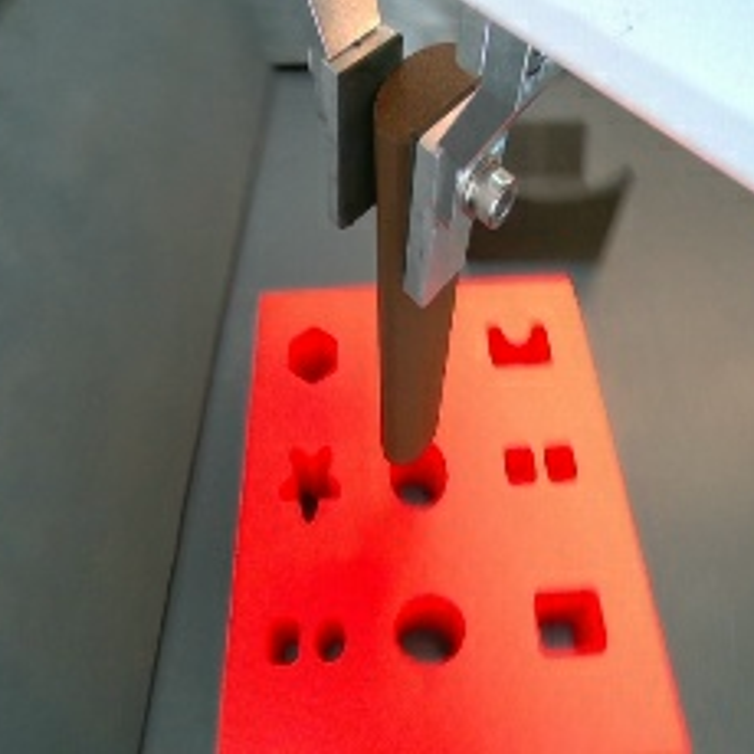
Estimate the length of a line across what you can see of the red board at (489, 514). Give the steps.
Actual size ≈ 22.8 cm
Opposite edges: (240, 514), (631, 514)
Apparent size = 631 - 240 = 391 px
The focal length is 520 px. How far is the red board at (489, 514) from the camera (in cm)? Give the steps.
Depth = focal length × actual size / apparent size = 520 × 22.8 / 391 = 30.3 cm
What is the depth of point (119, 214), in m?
0.382
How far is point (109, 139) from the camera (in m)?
0.394
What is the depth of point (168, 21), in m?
0.480
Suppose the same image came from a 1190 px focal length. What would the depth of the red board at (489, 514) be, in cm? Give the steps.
Depth = focal length × actual size / apparent size = 1190 × 22.8 / 391 = 69.4 cm
